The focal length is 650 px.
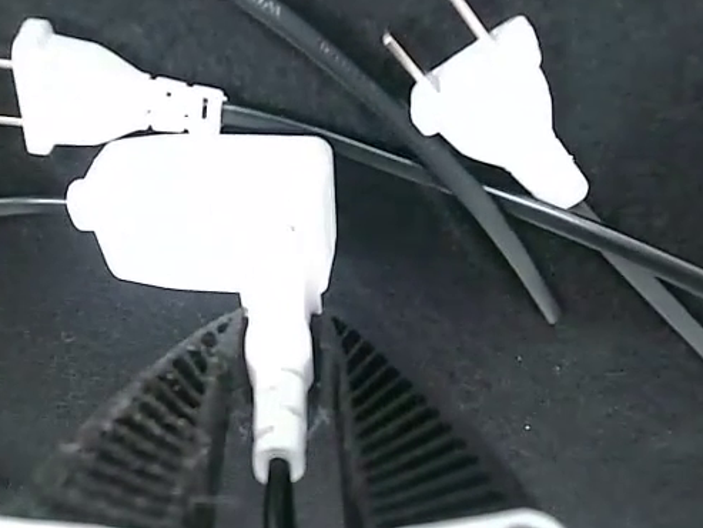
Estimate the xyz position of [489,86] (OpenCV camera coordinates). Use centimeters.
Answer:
(2.5, -3.3, 12.0)

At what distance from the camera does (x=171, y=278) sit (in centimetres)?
14.1

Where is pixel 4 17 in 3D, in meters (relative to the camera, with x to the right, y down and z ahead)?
(-0.068, -0.048, 0.123)

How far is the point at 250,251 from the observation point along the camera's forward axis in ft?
0.42

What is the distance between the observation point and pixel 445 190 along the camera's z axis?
142 mm

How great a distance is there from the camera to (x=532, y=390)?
0.599ft

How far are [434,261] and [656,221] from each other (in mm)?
48

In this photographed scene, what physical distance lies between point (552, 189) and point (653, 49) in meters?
0.03

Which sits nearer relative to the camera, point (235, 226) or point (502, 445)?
point (235, 226)

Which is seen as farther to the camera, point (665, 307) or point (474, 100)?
point (665, 307)

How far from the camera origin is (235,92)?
0.428 ft

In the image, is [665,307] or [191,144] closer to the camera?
[191,144]

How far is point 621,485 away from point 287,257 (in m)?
0.14

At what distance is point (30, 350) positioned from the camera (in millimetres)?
187

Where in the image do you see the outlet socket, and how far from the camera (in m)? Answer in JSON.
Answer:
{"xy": [206, 211], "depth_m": 0.126}

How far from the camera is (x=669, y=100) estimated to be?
12.6 cm

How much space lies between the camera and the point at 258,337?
12.1 cm

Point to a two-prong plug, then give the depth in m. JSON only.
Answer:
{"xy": [491, 99], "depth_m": 0.122}
